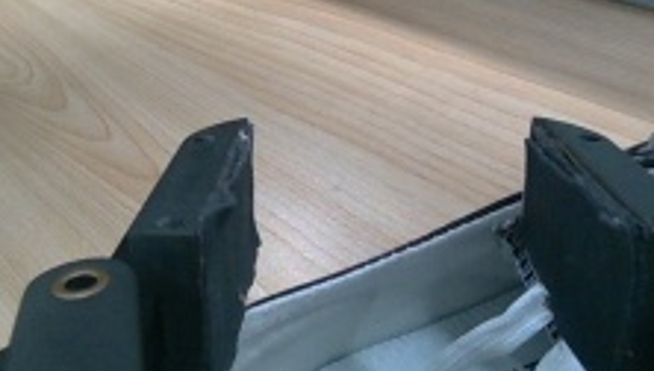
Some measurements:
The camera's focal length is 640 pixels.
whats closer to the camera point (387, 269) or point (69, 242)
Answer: point (387, 269)
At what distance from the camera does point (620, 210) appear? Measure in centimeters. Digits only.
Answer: 7.6
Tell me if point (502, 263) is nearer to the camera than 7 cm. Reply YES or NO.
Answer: NO
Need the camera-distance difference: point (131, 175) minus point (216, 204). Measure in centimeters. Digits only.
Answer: 18.3
